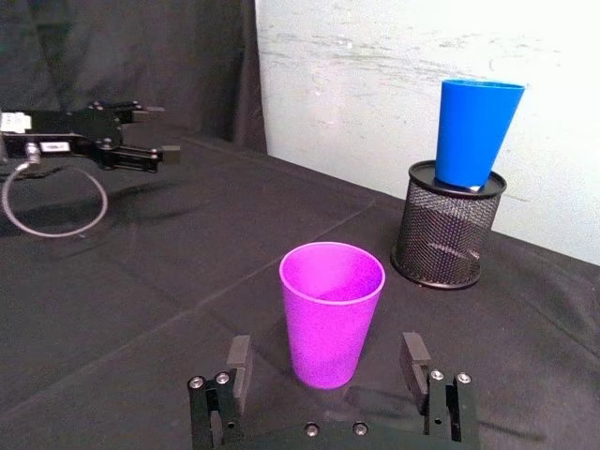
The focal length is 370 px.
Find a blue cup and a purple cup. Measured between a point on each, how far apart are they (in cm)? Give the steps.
Blue cup: pixel (478, 110), depth ≈ 28.1 cm
Purple cup: pixel (332, 280), depth ≈ 26.0 cm
Gap in the image plane ≈ 17.1 cm
Depth gap = 28.1 - 26.0 = 2.1 cm
Total distance = sqrt(gap in the image plane^2 + depth gap^2) = sqrt(17.1^2 + 2.1^2) = 17.2 cm
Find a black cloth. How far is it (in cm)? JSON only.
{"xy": [127, 308], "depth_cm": 30.3}
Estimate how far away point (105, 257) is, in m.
0.368
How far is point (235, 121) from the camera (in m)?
1.017
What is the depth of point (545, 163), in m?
0.620
